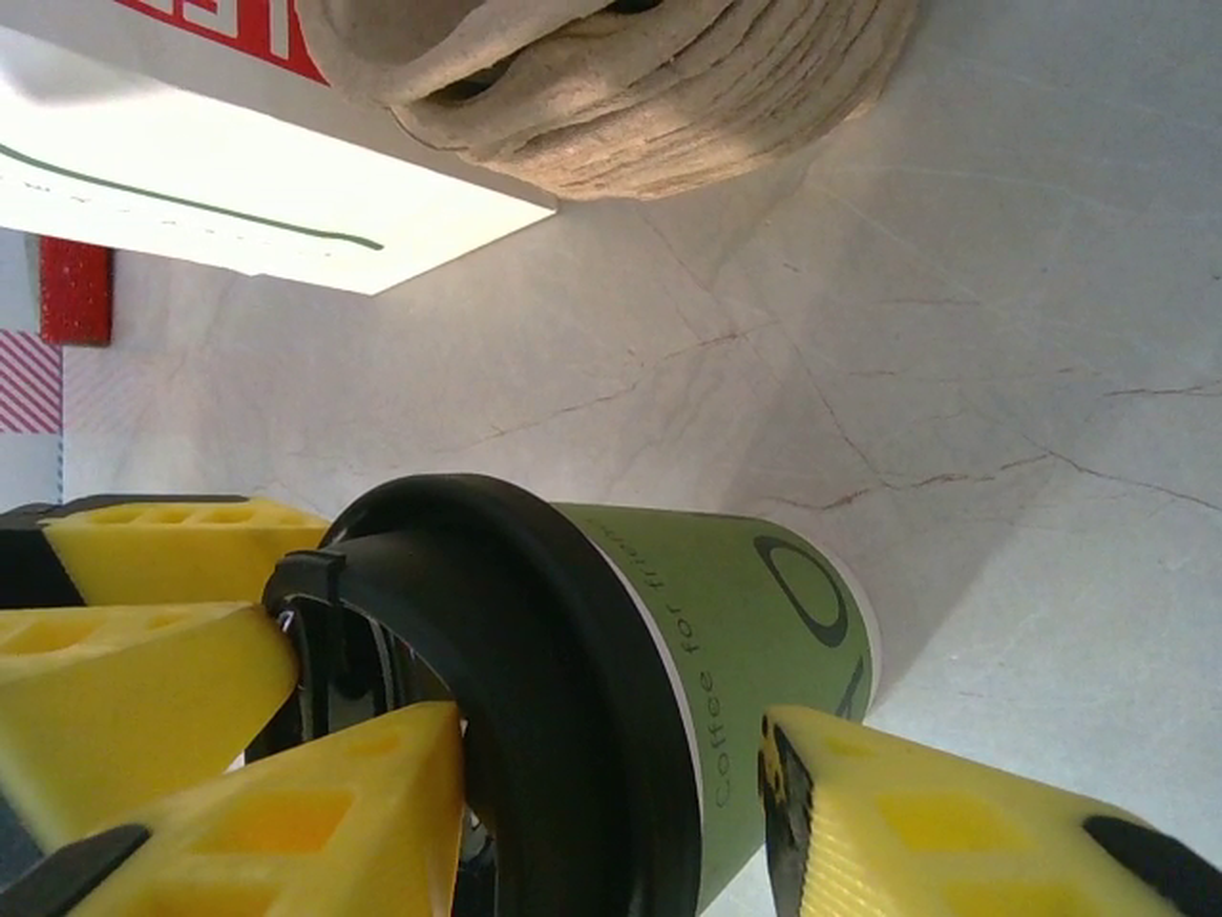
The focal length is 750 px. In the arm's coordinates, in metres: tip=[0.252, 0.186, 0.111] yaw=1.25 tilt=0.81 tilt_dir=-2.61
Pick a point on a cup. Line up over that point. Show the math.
Cup: at (755, 612)
Where the gripper would land: (614, 744)
Gap right in the image ≈ -0.001 m
Gap up in the image ≈ 0.011 m
Image right, in the arm's axes = (cos(yaw), sin(yaw)) = (cos(1.25), sin(1.25)) = (0.315, 0.949)
Image up, in the arm's axes = (-sin(yaw), cos(yaw)) = (-0.949, 0.315)
Move = gap right × image right + gap up × image up = -0.001 × (0.315, 0.949) + 0.011 × (-0.949, 0.315) = (-0.011, 0.003) m
Target = tip + move = (0.252, 0.186) + (-0.011, 0.003) = (0.241, 0.189) m
Distance to move = √((-0.011)² + 0.003²) = 0.011 m
Lined up already (within 0.02 m)? 0.011 < 0.02, so yes
